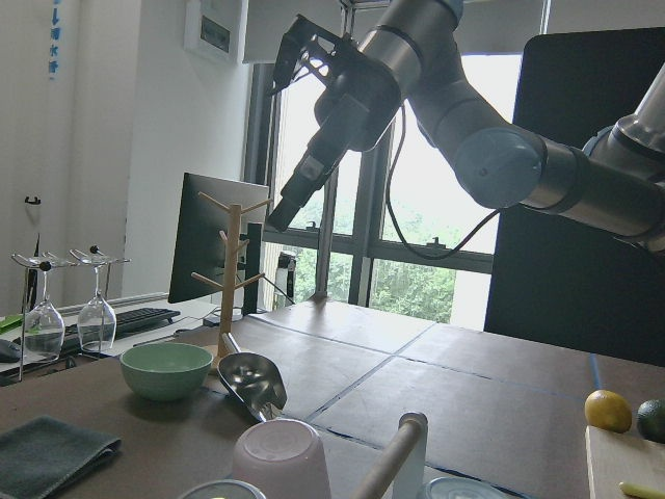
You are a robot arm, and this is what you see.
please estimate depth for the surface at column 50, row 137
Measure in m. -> The camera is 2.370 m from the surface at column 50, row 137.
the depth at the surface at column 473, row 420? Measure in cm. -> About 75.1 cm.
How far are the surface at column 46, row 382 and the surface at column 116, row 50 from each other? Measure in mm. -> Just about 2034 mm.
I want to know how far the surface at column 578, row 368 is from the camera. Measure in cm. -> Estimated at 109.1 cm.
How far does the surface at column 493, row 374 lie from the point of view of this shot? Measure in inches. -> It's about 38.9 in away.
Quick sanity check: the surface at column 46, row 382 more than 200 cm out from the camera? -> No
